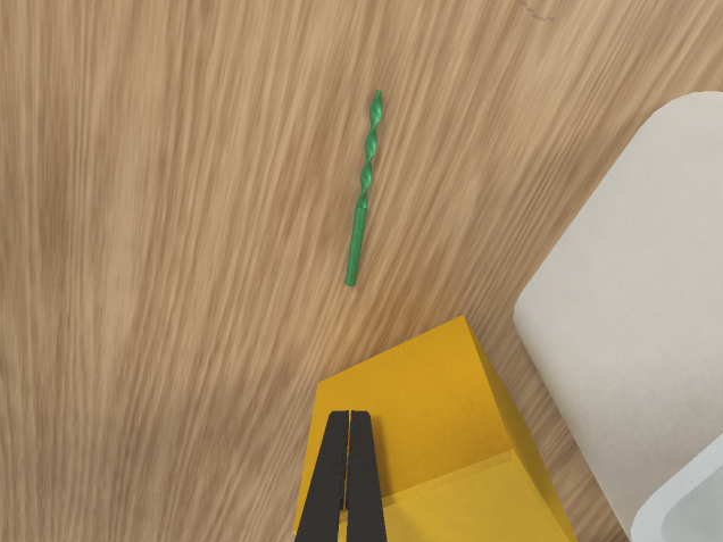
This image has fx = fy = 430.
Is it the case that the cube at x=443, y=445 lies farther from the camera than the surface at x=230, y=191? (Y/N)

N

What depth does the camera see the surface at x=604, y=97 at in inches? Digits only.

4.5

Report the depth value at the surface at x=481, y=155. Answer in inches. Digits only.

4.8

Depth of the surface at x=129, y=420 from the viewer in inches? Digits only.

6.7

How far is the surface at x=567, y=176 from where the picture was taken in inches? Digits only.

4.9

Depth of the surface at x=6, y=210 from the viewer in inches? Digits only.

5.2

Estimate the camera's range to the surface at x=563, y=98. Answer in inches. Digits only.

4.5

